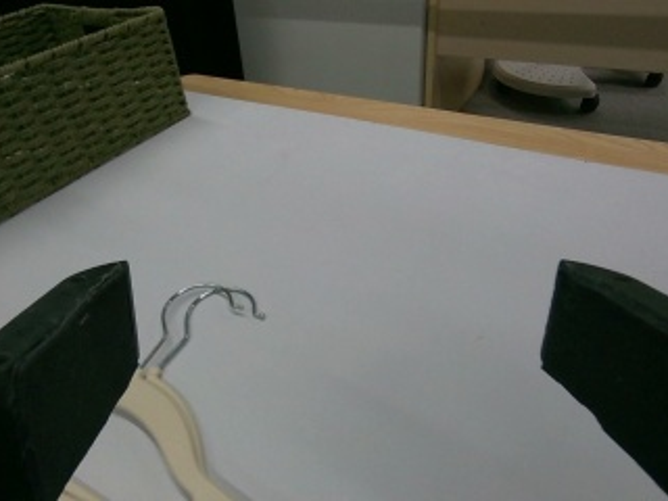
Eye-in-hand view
Estimate the extra distance from the camera to pixel (x=222, y=120) compared with pixel (x=629, y=401). -> 45.0cm
Please tell me whether the hooks at pixel (x=218, y=289) or pixel (x=355, y=59) is farther from the camera. -> Pixel (x=355, y=59)
Which of these two is further from the camera: pixel (x=383, y=136), pixel (x=341, y=374)? -> Pixel (x=383, y=136)
